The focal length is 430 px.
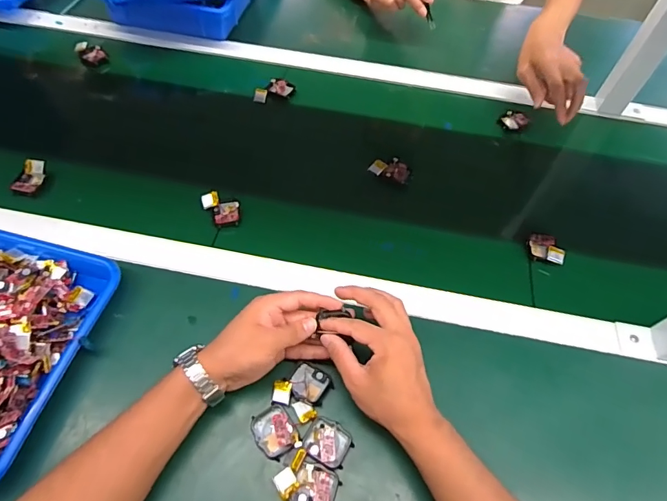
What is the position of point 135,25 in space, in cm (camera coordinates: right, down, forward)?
(-35.4, -40.1, 76.9)

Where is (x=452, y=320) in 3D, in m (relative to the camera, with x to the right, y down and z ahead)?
(0.142, 0.083, 0.508)

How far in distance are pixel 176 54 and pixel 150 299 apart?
573 millimetres

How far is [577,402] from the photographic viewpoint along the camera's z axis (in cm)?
45.5

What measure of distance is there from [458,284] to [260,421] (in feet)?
1.08

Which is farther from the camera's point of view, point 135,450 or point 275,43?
point 275,43

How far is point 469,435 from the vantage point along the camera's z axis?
43.7 centimetres

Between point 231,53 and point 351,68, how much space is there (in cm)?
22.6

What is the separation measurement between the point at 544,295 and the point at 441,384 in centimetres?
18.0

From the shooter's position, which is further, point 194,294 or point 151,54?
point 151,54

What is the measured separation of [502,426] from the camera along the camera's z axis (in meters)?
0.44

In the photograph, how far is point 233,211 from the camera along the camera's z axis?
1.853 feet

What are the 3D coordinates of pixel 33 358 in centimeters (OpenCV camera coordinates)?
(-30.1, 10.9, 43.2)

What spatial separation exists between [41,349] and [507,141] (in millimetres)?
696

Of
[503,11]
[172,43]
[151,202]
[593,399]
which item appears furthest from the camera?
[503,11]

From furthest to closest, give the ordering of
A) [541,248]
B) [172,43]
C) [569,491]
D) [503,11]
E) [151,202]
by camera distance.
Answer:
[503,11], [172,43], [151,202], [541,248], [569,491]

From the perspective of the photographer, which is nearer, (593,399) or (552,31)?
(593,399)

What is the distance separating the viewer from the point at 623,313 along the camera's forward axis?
515 millimetres

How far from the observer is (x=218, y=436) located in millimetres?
420

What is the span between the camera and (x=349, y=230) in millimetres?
642

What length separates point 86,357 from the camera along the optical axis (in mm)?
450

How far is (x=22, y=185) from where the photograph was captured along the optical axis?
0.57m

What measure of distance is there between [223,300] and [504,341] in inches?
12.96
